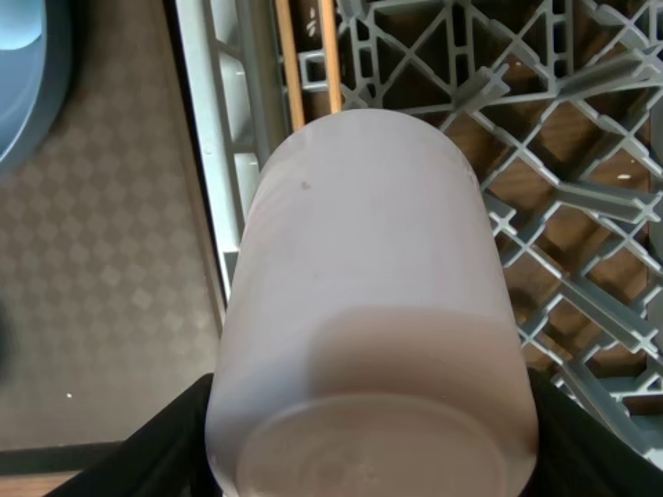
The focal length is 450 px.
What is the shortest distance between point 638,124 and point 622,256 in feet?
0.253

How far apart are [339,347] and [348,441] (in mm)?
15

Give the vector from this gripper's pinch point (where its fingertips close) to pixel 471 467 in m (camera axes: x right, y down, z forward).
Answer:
(0.018, 0.001, -0.024)

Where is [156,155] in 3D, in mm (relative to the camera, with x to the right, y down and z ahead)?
(-105, -56, 276)

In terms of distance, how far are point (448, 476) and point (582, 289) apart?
0.603ft

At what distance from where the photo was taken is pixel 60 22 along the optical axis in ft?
0.766

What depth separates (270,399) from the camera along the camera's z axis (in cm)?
6.7

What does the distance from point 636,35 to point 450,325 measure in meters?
0.220

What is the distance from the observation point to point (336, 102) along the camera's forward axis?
0.236 meters

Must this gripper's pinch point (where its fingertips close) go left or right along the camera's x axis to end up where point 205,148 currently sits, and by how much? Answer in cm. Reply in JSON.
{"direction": "left", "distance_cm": 5.2}

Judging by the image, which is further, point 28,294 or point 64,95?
point 28,294

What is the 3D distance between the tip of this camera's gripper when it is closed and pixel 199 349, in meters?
0.227

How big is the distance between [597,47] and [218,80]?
189 millimetres

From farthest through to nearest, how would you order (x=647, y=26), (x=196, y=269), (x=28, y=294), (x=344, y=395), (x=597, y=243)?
(x=28, y=294), (x=196, y=269), (x=597, y=243), (x=647, y=26), (x=344, y=395)

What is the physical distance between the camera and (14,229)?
0.982ft

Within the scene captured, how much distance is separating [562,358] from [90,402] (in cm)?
31.6

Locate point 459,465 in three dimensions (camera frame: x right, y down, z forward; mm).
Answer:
(21, 35, 71)

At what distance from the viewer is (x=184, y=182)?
27.7 centimetres

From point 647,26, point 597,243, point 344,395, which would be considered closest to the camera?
point 344,395

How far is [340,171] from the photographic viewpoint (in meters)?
0.096

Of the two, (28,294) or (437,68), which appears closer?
(437,68)

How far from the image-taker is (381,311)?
69mm

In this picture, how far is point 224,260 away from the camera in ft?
0.592

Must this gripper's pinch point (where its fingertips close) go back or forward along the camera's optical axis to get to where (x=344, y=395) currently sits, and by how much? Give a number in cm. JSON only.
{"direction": "back", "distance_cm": 3.0}

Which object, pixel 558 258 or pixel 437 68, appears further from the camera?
pixel 558 258

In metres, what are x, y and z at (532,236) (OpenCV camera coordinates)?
(0.108, -0.006, 0.234)

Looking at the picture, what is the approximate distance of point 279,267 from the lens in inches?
3.21
